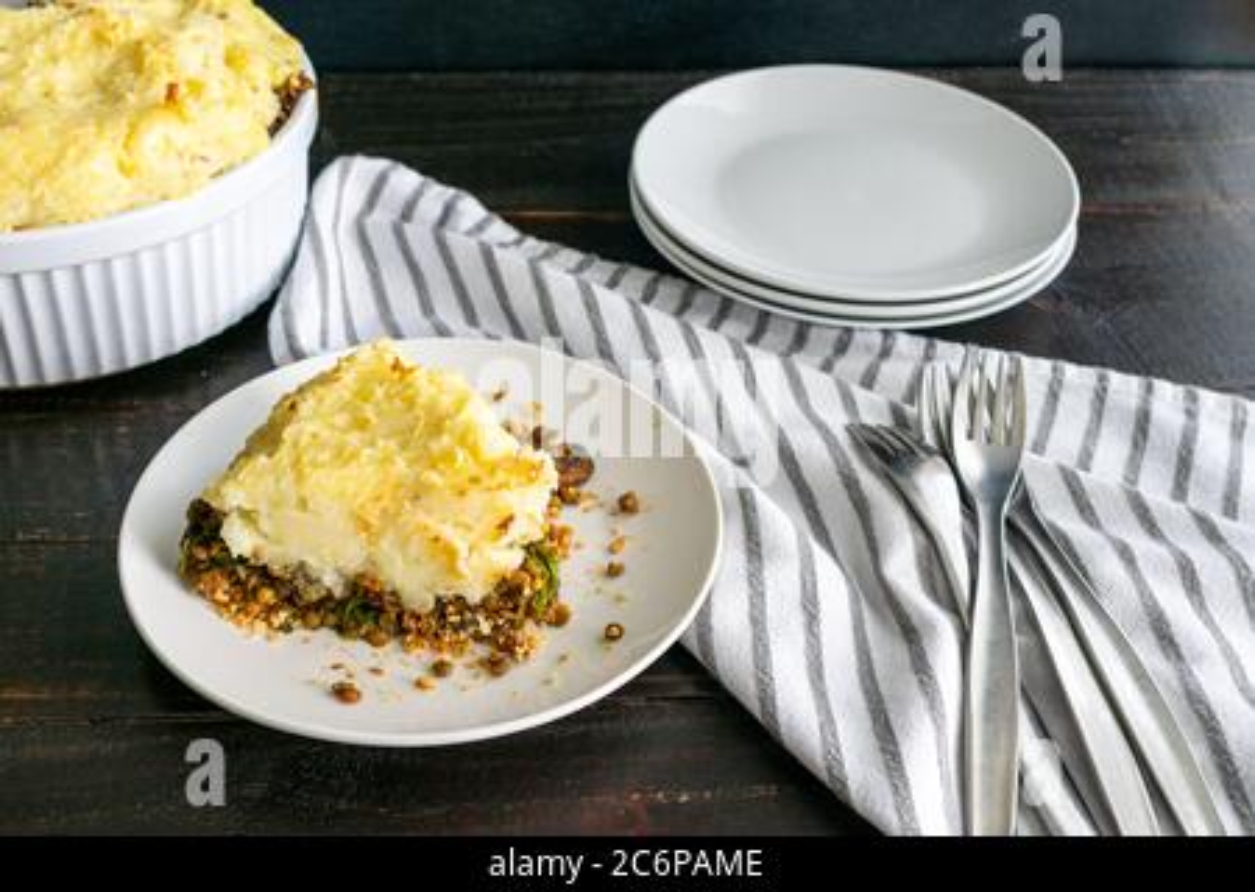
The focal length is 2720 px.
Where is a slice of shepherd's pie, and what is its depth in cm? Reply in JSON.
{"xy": [386, 517], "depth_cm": 93.2}
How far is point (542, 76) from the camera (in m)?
1.340
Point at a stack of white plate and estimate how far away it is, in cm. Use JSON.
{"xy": [854, 193], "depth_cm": 121.0}
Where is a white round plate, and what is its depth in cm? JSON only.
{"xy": [464, 695], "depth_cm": 91.3}
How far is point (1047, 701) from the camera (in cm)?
93.5
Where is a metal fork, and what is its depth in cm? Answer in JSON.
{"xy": [991, 595], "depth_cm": 96.3}
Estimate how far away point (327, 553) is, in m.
0.935
